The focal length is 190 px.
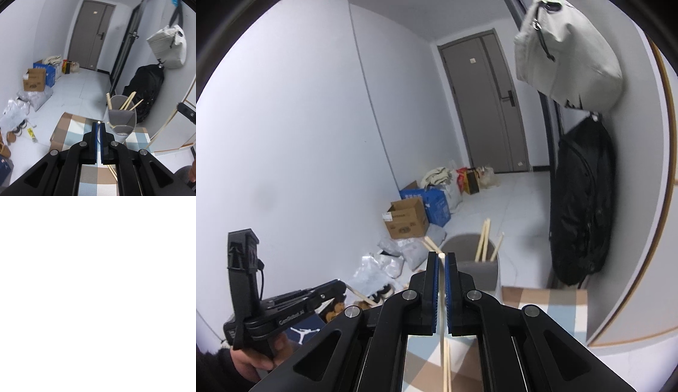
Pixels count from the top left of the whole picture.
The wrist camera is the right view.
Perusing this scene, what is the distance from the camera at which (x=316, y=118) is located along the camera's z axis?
2.699 feet

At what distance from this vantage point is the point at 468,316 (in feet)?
0.234

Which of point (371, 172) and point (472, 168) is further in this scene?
point (472, 168)

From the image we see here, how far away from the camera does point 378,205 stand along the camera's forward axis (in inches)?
51.04

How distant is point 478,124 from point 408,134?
118.3 cm

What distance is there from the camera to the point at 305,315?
0.395 feet

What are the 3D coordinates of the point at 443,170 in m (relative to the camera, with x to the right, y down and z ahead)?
(0.017, -0.324, 1.546)

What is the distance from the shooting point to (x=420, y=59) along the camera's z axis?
1.698m

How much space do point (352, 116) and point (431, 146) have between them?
987mm

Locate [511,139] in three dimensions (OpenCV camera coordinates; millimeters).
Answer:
(919, -914, 2204)

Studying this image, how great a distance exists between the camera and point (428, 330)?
6.5 cm

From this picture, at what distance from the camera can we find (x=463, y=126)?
7.900 ft

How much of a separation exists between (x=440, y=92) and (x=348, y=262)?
220.5 cm

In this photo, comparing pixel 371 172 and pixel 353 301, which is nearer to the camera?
pixel 353 301

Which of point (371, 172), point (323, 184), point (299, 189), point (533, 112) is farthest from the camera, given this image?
point (533, 112)

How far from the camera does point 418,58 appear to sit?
1670 millimetres

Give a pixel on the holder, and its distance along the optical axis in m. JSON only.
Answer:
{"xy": [476, 267], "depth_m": 0.290}

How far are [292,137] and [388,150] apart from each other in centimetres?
78.4
